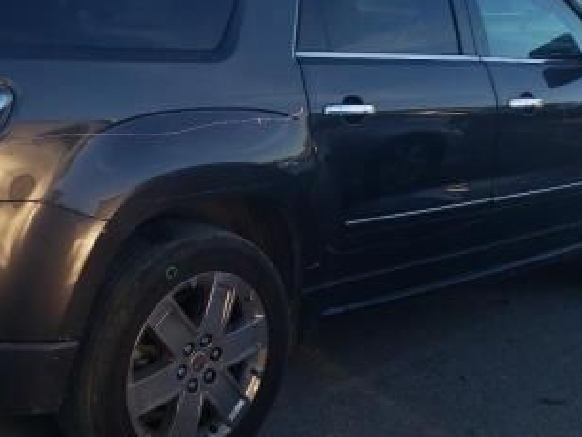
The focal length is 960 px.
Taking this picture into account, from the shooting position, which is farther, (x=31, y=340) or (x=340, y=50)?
(x=340, y=50)

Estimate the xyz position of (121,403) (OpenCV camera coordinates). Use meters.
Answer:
(-0.49, 0.53, 2.79)

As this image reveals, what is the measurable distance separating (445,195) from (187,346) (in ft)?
4.41

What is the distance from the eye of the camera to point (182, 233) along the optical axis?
2.85 metres

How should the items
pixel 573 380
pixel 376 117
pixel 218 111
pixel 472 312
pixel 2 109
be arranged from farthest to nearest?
pixel 472 312, pixel 573 380, pixel 376 117, pixel 218 111, pixel 2 109

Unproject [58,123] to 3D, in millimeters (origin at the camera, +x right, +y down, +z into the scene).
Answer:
(-614, -250, 2492)

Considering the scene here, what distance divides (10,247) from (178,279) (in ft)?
1.85

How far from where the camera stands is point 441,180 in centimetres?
378

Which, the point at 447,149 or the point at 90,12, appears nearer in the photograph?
the point at 90,12

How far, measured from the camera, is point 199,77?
9.34 feet

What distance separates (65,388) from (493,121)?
2099 mm

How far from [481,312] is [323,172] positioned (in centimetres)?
183

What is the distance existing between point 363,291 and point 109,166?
54.4 inches

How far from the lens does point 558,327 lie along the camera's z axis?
184 inches

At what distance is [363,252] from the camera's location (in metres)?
3.56

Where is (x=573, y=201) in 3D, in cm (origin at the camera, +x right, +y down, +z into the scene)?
(127, -9, 453)

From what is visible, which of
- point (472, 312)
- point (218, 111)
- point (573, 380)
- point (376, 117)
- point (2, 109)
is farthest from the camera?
point (472, 312)

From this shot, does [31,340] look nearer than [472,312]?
Yes

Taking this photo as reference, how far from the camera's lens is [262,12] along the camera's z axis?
308cm

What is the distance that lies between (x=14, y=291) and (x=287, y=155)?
1024 mm

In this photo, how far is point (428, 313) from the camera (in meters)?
4.70

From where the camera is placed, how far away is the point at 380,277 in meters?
3.71

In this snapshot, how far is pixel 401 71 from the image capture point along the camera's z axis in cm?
356
